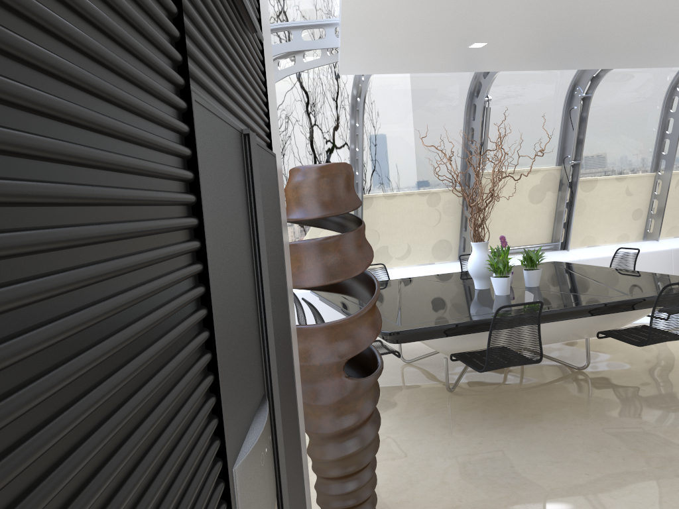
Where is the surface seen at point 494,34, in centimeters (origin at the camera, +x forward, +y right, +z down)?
(477, 126, -178)

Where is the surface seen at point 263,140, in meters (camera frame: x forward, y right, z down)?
(1.69, -0.22, -0.33)

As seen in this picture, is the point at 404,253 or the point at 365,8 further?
the point at 404,253

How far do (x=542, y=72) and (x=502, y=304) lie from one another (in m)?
4.14

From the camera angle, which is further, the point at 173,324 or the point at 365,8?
the point at 365,8

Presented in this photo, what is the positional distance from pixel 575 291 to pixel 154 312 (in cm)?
482

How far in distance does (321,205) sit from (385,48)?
2.74 m

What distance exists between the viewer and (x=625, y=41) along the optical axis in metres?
5.34

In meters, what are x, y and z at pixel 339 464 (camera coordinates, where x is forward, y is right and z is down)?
(2.80, 0.00, 1.00)

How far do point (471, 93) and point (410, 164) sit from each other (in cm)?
116

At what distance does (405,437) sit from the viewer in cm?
406

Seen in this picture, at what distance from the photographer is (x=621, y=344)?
19.6 ft

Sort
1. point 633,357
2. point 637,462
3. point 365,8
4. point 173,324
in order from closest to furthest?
point 173,324 → point 637,462 → point 365,8 → point 633,357

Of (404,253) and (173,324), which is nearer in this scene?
(173,324)

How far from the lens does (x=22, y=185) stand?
36 centimetres

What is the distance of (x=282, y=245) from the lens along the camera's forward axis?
71.4 inches

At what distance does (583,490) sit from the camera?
3159 mm

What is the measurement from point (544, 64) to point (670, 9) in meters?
1.66

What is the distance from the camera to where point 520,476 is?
3.37 m

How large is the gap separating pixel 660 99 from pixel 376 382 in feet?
24.5

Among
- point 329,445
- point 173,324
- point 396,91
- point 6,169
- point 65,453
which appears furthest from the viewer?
point 396,91

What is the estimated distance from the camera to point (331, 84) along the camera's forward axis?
685 cm

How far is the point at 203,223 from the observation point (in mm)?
810
